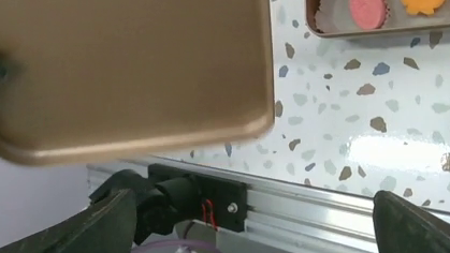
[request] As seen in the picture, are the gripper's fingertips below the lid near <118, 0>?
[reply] Yes
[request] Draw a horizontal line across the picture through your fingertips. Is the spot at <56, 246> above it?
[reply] No
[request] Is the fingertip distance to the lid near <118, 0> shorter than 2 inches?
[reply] No
